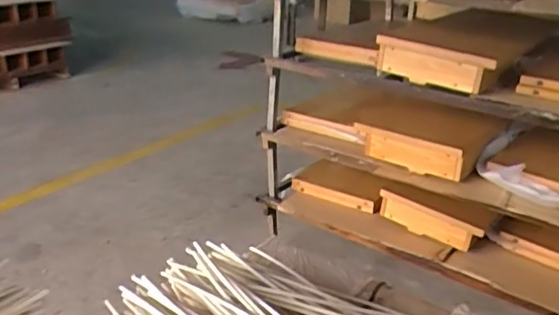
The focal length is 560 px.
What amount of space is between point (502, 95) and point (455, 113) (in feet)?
0.483

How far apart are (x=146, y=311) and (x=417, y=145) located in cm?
118.1

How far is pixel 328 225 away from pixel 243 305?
131.9cm

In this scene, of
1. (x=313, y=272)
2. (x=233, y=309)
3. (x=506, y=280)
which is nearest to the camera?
(x=233, y=309)

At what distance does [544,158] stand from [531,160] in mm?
40

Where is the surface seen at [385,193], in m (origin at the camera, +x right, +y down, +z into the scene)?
(0.393, 0.136, 2.083)

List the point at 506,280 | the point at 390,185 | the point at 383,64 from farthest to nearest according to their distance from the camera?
the point at 390,185, the point at 506,280, the point at 383,64

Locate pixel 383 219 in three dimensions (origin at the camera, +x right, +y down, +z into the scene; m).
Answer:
(0.394, 0.236, 2.113)

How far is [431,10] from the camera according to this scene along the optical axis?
2458mm

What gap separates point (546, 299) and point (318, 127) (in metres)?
0.991

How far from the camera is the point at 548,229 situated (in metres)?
1.890

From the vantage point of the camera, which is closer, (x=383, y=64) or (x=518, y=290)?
(x=383, y=64)

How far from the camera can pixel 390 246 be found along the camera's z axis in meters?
2.090

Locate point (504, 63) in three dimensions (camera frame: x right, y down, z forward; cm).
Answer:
(76.4, -31.8, 190.2)

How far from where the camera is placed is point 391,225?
2.097 m

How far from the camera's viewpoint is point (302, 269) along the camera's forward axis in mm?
1147

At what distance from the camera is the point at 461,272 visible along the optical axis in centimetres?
198.4

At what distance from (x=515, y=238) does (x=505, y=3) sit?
2.982ft

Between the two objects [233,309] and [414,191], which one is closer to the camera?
[233,309]

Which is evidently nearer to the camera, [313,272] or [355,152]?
[313,272]

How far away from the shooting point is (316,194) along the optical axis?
7.339 feet

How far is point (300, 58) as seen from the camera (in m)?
2.117

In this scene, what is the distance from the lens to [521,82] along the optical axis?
65.92 inches
